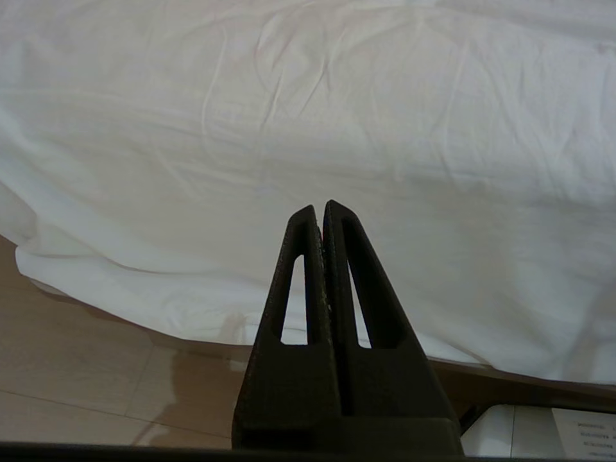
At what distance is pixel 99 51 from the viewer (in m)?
0.35

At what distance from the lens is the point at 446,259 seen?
37.7 centimetres

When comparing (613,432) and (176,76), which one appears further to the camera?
(613,432)

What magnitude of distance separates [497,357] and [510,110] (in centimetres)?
24.3

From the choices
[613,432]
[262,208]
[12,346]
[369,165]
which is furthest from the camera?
[12,346]

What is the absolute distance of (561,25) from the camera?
15.51 inches

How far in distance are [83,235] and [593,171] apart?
0.46 meters

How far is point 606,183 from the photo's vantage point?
1.026 feet

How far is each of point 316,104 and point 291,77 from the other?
3.3cm

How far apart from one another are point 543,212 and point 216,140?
26.0 centimetres

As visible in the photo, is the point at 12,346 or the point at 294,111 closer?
the point at 294,111

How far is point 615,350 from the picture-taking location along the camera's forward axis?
0.41 meters

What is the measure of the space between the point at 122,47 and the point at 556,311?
0.45m

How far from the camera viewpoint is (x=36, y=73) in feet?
1.17

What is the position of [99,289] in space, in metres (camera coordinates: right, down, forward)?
(-0.242, 0.067, 0.470)

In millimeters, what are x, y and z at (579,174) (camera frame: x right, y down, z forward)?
(195, -41, 313)

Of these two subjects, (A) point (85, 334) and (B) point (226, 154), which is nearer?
(B) point (226, 154)

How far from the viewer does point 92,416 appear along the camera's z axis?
2.239ft

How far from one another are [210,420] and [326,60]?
59.9cm

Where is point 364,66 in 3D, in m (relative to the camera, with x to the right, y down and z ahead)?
(0.044, -0.132, 0.341)

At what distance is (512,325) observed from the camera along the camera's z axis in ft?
1.32

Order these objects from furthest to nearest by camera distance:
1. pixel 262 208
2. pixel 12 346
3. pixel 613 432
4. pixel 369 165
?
pixel 12 346
pixel 613 432
pixel 262 208
pixel 369 165

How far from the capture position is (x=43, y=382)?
0.71 m
